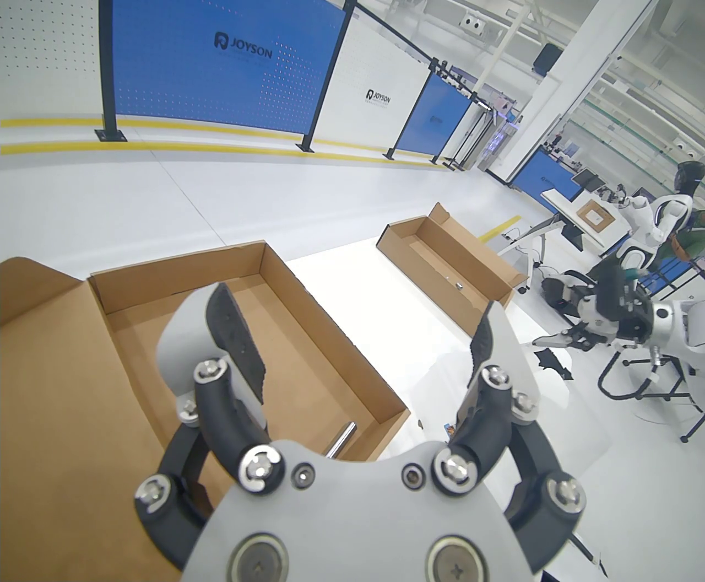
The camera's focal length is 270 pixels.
[request] depth from camera for the spot at pixel (229, 113)
A rough figure will do.
[reply] 6 ft
[request] depth from camera for the spot at pixel (258, 23)
A rough figure will do.
[reply] 5 ft
[request] depth from camera for the spot at pixel (619, 172)
A rough figure will do.
[reply] 14 ft
[request] depth from camera for the spot at pixel (602, 351)
A rough figure will do.
[reply] 8 ft
[request] depth from camera for the spot at pixel (124, 150)
A rough figure will do.
[reply] 5 ft
[request] depth from camera for the spot at pixel (90, 249)
A rough figure will do.
[reply] 3 ft
[request] What's the camera's distance to the spot at pixel (362, 171)? A rough figure will do.
[reply] 9 ft
